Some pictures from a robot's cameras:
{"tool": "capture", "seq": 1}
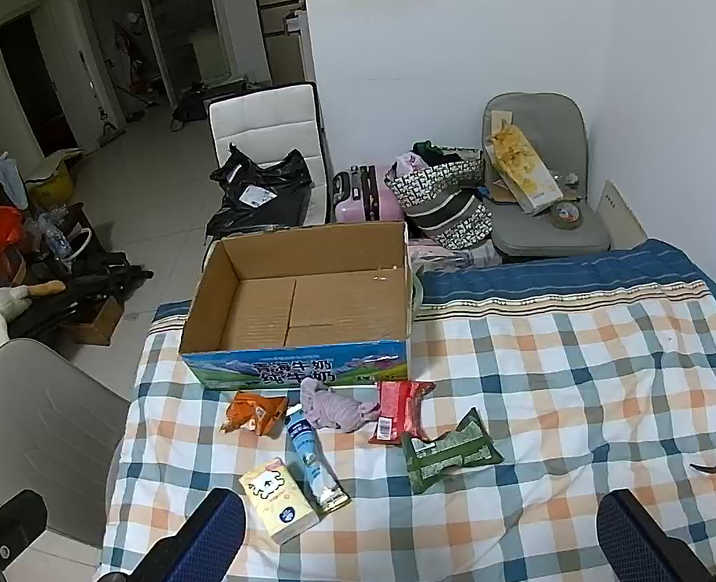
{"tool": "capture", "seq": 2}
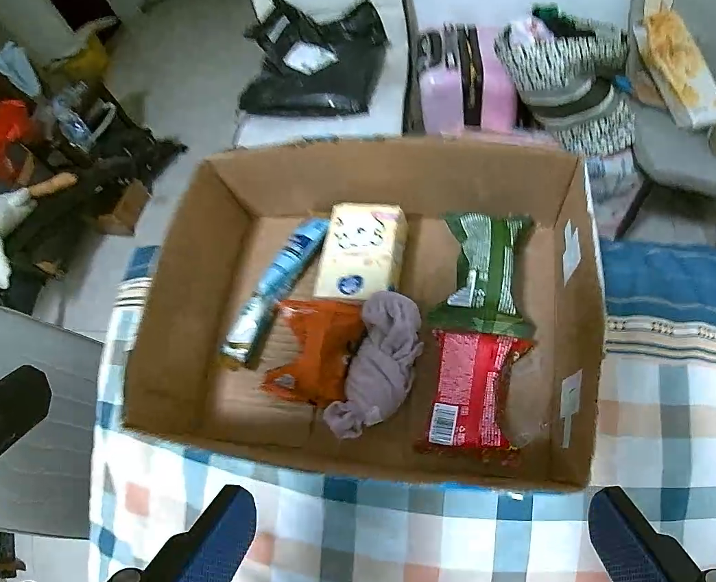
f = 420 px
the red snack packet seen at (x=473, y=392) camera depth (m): 0.290
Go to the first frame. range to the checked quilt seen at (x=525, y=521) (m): 0.431
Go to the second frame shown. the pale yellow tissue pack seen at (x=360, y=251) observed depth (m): 0.350
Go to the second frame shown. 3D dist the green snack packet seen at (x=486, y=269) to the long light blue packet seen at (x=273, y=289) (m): 0.186
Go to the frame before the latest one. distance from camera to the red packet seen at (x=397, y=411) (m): 0.542
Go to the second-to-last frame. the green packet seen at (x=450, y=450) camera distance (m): 0.479
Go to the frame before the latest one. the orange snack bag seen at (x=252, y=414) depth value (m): 0.574
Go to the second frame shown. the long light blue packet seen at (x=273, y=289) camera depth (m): 0.380
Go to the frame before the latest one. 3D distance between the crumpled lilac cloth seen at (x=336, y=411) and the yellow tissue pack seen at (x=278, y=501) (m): 0.146
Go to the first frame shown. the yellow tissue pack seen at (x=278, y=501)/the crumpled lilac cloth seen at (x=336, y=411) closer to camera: yellow tissue pack
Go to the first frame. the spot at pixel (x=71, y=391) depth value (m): 0.807
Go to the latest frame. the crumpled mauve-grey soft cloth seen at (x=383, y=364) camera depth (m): 0.308
